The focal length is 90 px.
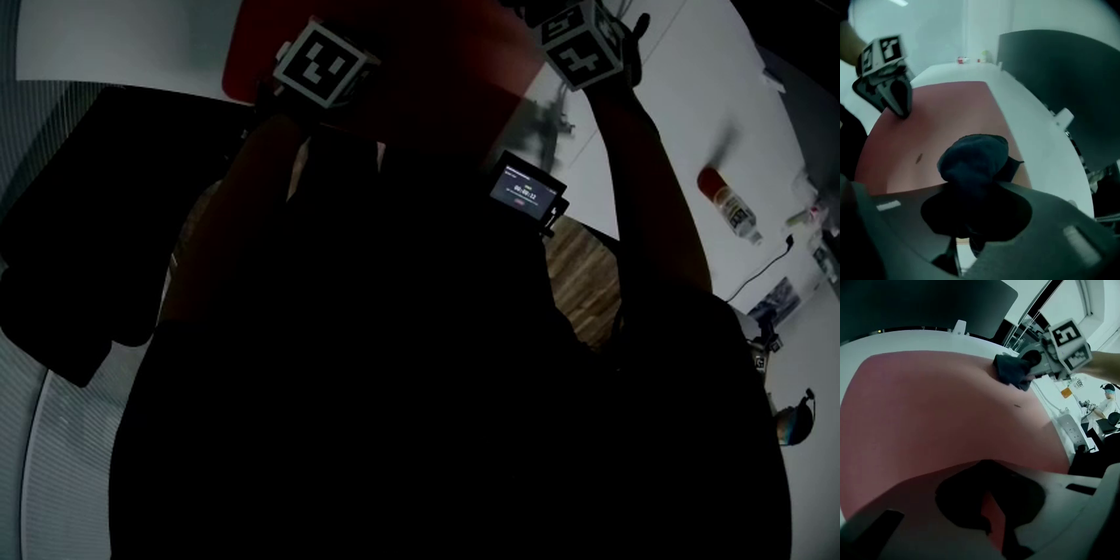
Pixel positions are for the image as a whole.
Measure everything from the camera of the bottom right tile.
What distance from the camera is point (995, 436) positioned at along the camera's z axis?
12.9cm

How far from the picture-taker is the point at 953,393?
13.5 cm

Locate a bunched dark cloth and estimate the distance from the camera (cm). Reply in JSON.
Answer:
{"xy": [1008, 371], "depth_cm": 17.5}

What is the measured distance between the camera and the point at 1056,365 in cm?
13.3

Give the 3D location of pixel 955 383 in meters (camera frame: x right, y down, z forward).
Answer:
(-0.042, -0.063, 0.145)

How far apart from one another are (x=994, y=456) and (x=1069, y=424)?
316 mm

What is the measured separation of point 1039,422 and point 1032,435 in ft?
0.177

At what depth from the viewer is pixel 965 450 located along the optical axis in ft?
0.342

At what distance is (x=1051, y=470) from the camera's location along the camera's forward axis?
14.2cm

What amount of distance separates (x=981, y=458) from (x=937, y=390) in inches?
4.54

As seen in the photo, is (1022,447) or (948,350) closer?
(1022,447)

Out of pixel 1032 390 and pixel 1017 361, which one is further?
pixel 1032 390

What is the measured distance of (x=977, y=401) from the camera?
14.5cm

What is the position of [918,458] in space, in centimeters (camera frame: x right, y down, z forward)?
(-6.5, 4.0, 8.1)

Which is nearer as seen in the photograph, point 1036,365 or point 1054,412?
point 1036,365

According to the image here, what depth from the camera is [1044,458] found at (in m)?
0.148

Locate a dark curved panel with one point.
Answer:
(915, 300)

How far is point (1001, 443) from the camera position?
0.417ft

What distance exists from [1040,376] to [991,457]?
0.213 m
